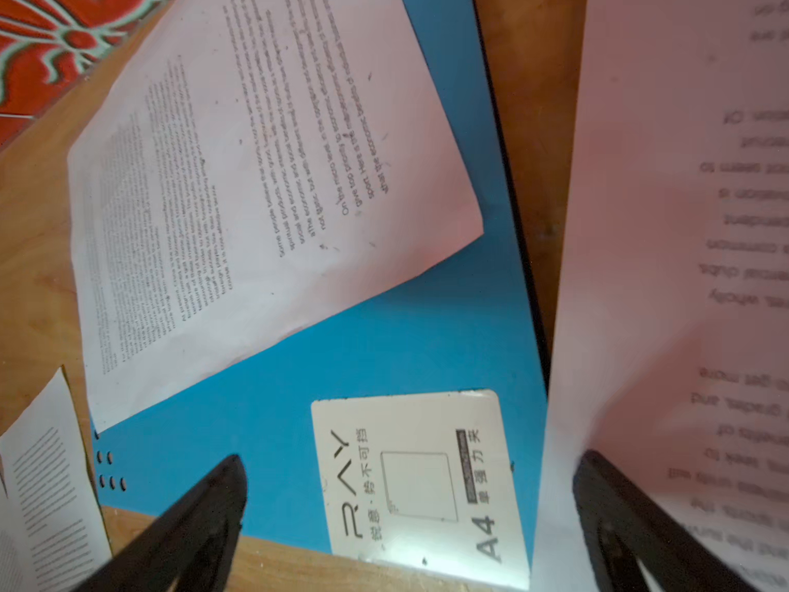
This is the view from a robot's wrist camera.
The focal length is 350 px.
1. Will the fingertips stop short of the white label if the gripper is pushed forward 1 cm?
Yes.
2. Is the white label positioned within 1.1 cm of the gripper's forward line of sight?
No.
